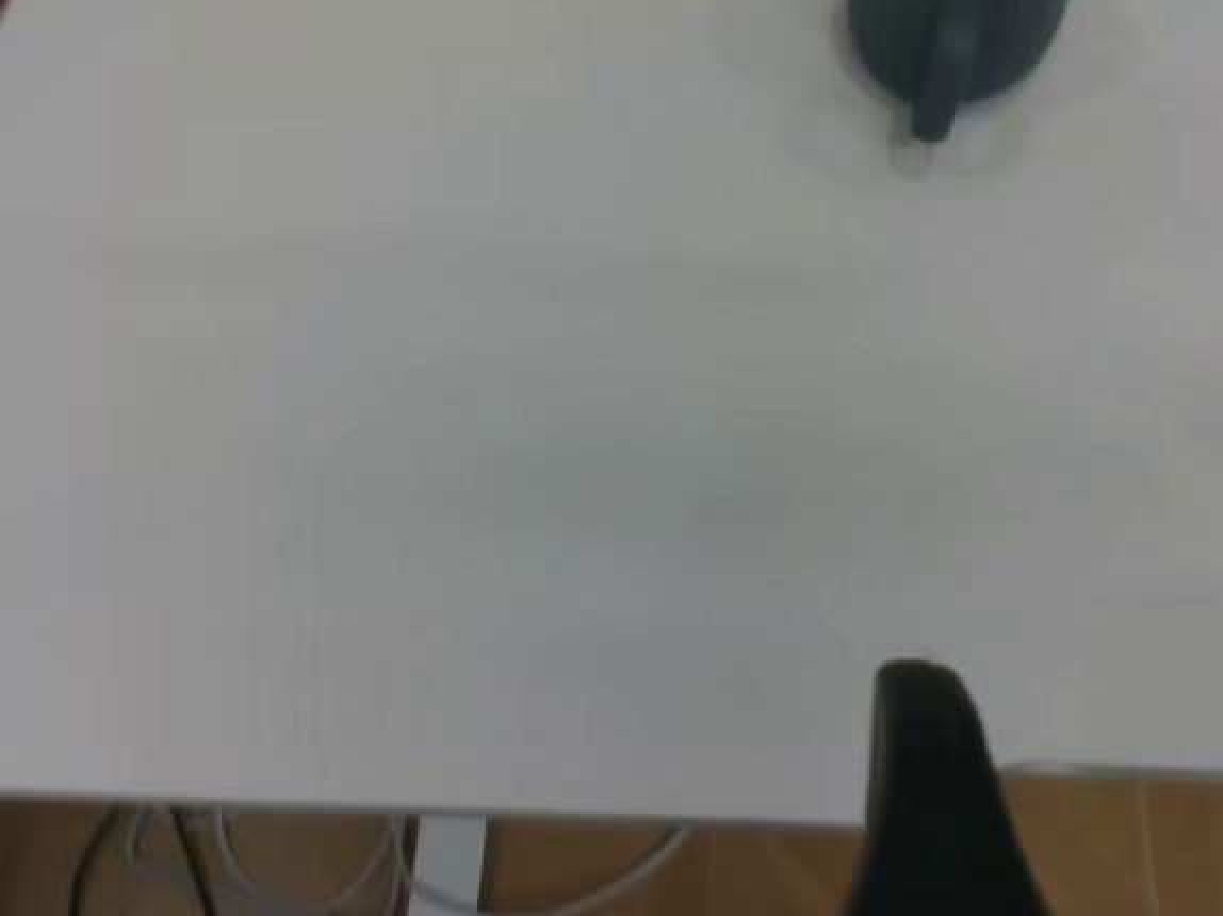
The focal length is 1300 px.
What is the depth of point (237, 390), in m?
0.50
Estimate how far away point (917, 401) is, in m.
0.51
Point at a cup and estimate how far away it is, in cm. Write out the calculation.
Location: (953, 7)
Edge pixels: (851, 35), (1053, 35)
Size in the image = 1053 - 851 = 202 px
Physical size ≈ 8.5 cm
Distance = focal length × physical size / size in the image = 1300 × 8.5 / 202 = 54.7 cm
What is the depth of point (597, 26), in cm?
58.2
